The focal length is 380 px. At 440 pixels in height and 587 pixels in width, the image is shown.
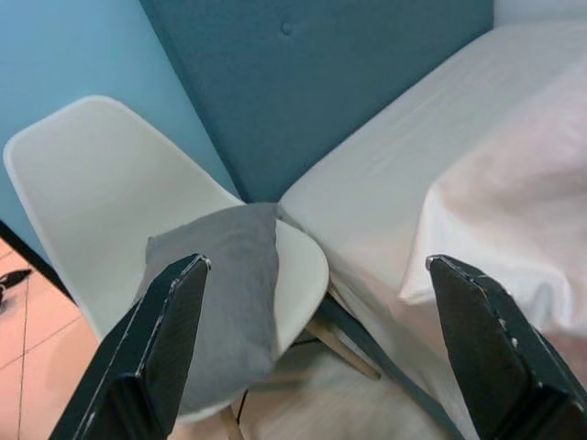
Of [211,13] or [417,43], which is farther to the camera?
[417,43]

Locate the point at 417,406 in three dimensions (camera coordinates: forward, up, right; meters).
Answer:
(0.792, -0.401, 0.260)

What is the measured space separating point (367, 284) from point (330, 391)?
40.7cm

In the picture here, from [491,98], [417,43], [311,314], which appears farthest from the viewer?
[417,43]

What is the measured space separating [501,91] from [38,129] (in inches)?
35.89

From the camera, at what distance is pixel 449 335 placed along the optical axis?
99mm

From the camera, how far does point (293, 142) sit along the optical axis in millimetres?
836

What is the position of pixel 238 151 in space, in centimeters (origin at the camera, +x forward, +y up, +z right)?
(78.8, 13.9, -11.8)

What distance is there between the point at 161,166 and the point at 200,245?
0.764ft

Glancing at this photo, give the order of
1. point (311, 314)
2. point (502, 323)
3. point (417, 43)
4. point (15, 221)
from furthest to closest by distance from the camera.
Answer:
point (417, 43)
point (15, 221)
point (311, 314)
point (502, 323)

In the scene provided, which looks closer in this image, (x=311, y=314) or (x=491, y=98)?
(x=311, y=314)

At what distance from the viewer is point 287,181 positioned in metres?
0.868

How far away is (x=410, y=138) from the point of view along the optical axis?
0.802 metres

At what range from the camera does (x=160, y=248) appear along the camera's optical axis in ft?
2.258

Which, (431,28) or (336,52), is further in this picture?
(431,28)

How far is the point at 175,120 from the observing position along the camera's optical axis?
2.533 feet

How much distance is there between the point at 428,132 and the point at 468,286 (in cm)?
76.9

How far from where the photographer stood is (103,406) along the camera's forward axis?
0.204 feet

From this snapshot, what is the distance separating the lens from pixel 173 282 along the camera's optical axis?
0.287 feet

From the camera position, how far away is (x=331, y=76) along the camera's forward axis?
821 millimetres

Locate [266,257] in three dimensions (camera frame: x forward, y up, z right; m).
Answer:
(0.630, -0.065, -0.049)

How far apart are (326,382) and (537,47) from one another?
0.948 meters

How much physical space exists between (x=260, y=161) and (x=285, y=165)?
61mm
